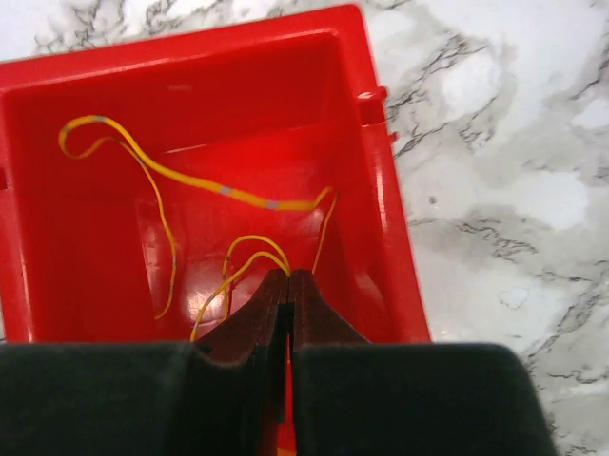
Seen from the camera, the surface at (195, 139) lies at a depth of 6.8 inches.
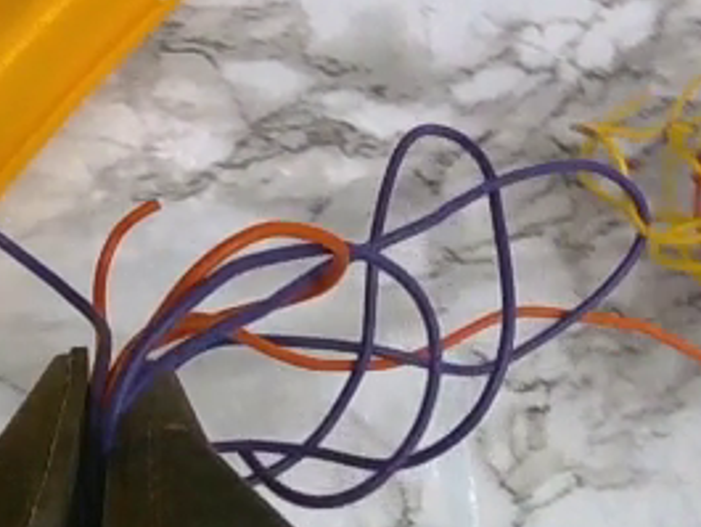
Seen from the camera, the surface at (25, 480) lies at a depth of 3.6 inches.
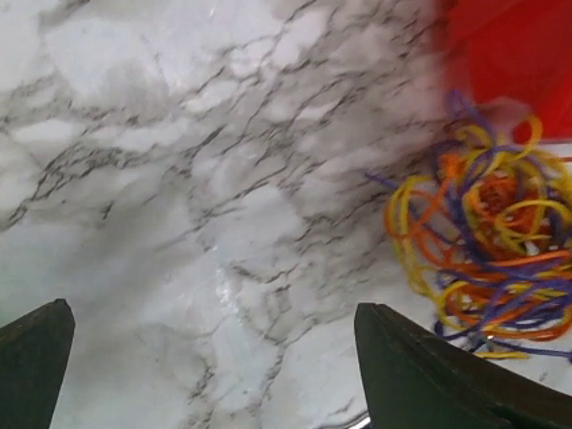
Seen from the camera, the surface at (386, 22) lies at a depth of 10.1 inches.
